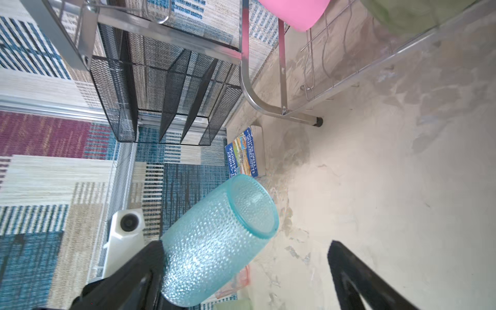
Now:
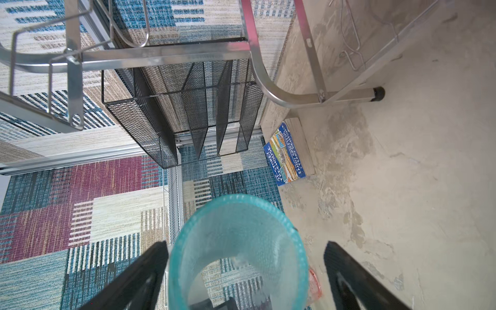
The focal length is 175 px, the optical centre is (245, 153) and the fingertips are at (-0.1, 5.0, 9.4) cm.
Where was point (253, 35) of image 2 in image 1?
[245, 49]
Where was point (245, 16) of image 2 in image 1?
[242, 32]
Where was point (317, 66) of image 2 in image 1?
[284, 89]
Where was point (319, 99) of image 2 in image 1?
[281, 112]
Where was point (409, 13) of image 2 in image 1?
[344, 75]
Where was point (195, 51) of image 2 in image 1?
[198, 43]
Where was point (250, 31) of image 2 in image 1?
[244, 46]
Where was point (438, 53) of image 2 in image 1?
[353, 105]
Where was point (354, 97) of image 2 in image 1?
[303, 118]
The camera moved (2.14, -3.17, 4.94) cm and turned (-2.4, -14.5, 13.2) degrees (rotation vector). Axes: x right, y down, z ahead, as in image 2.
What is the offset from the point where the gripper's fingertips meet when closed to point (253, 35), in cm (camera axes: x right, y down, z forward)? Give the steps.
Match in image 1: (245, 49)
Lens distortion: small, but non-square pixels can throw off triangulation
Depth ≈ 20.1 cm
Right of the camera ≈ 0.9 cm
Down from the camera ≈ -12.7 cm
Offset = (right, down, depth) - fingertips = (0.9, -12.7, 20.1) - (-0.1, 5.0, 9.4) = (1.0, -17.7, 10.7) cm
Would the fingertips close on that exact spot? no
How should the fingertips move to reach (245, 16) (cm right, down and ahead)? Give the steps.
Match in image 1: (242, 32)
Lens distortion: small, but non-square pixels can throw off triangulation
Depth ≈ 20.5 cm
Right of the camera ≈ 0.0 cm
Down from the camera ≈ -15.1 cm
Offset = (right, down, depth) - fingertips = (0.0, -15.1, 20.5) - (-0.1, 5.0, 9.4) = (0.1, -20.1, 11.1) cm
Would the fingertips close on that exact spot? no
